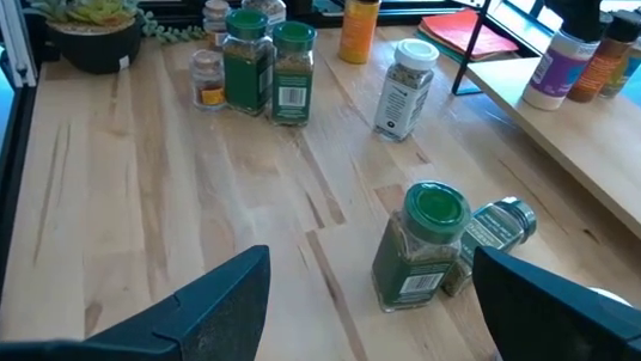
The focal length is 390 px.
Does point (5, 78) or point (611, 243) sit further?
point (5, 78)

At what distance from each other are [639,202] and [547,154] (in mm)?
130

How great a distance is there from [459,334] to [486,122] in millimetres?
318

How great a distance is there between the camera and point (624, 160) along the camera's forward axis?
1.361 ft

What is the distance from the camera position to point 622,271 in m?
0.361

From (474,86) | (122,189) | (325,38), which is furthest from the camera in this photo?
(325,38)

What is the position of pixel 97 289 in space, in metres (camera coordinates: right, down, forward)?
(-0.169, 0.083, 0.297)

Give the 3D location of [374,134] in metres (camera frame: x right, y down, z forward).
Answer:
(0.067, -0.055, 0.471)

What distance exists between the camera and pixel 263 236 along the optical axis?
34.9 cm

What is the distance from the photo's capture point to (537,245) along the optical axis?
373 mm

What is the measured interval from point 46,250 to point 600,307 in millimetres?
371

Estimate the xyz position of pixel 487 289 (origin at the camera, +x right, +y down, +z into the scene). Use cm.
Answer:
(4.2, 2.8, 9.5)

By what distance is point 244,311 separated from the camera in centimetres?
8.5

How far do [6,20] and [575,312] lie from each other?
0.598 m

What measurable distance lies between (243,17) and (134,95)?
0.553 feet

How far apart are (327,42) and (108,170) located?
387 millimetres

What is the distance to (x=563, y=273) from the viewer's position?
35.3 cm

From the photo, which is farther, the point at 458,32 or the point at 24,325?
the point at 458,32

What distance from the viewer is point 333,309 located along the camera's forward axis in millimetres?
305

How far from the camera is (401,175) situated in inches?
16.76

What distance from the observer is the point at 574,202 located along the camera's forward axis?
0.425 meters

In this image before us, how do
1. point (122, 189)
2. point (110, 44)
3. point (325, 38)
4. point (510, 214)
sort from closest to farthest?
point (510, 214) < point (122, 189) < point (110, 44) < point (325, 38)

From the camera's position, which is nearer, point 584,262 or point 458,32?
point 584,262
